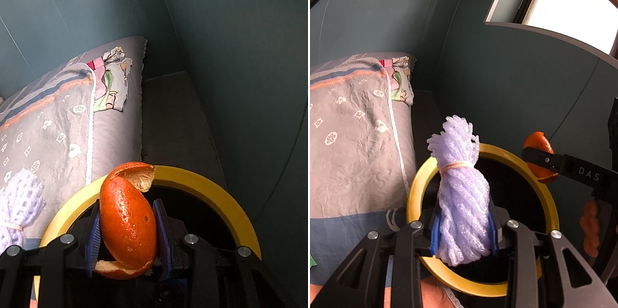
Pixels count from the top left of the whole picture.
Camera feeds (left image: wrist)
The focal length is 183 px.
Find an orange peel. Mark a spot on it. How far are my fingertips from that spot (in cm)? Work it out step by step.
Where the fingertips would meet: pixel (131, 208), depth ≈ 12.9 cm
Orange peel: pixel (128, 220), depth ≈ 9.0 cm
Forward = object depth - fingertip depth = 9.0 - 12.9 = -3.9 cm
Right of the fingertips ≈ -0.2 cm
Down from the fingertips ≈ -0.4 cm
Distance = sqrt(forward^2 + right^2 + down^2) = sqrt((-3.9)^2 + (-0.2)^2 + (-0.4)^2) = 3.9 cm
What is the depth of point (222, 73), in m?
0.449
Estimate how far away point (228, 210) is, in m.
0.169
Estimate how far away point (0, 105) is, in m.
1.773
